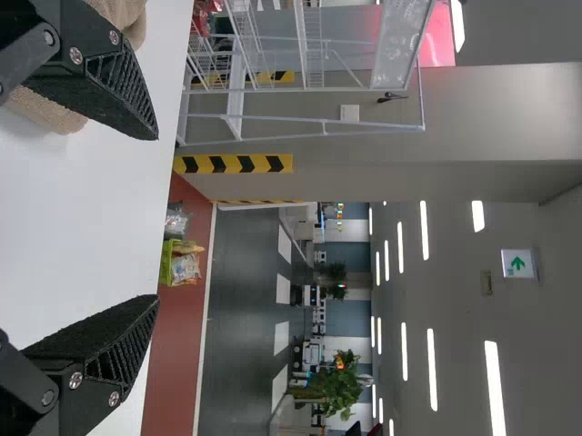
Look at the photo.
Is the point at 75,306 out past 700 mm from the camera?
no
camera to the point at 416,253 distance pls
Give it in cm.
715.0 cm
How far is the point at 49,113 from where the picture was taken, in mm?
306 mm
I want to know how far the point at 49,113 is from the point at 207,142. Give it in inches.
82.5 in
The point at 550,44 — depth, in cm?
272.7 cm
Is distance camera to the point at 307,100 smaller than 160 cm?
no
